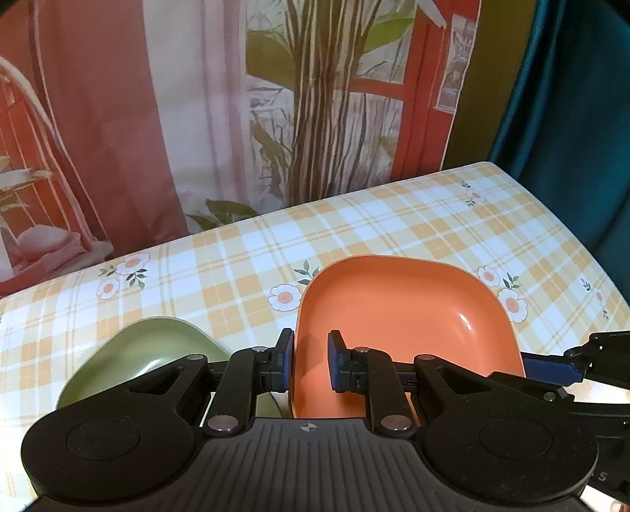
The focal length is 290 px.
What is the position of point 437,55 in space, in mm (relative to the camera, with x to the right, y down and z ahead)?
(156, -257, 265)

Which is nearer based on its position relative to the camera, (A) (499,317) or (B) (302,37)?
(A) (499,317)

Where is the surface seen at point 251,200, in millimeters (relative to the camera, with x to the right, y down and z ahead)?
(-73, -79, 353)

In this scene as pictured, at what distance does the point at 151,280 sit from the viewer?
0.761ft

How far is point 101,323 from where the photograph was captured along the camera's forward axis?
0.652 ft

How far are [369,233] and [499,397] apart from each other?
0.226 meters

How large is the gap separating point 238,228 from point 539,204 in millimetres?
428

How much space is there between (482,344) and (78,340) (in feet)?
1.041

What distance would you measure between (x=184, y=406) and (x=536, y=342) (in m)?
0.265

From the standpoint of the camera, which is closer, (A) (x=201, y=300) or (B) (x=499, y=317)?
(B) (x=499, y=317)

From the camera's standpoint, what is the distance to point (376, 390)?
0.242ft

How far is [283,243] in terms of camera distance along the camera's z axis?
0.266 meters

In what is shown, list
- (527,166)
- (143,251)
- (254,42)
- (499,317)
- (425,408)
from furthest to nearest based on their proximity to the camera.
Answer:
(527,166), (143,251), (254,42), (499,317), (425,408)

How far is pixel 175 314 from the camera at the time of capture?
0.211m

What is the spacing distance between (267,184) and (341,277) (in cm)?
19.7

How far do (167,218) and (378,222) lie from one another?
0.807ft

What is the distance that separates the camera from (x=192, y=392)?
0.239 ft

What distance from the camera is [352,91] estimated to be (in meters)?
0.281

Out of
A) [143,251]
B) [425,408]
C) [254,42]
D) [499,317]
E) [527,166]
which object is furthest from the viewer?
[527,166]

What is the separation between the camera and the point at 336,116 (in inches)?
11.85

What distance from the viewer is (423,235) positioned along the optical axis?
276 mm

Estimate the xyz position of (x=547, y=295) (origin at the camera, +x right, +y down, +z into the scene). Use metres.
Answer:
(0.243, 0.031, 0.223)

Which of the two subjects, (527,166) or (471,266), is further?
(527,166)
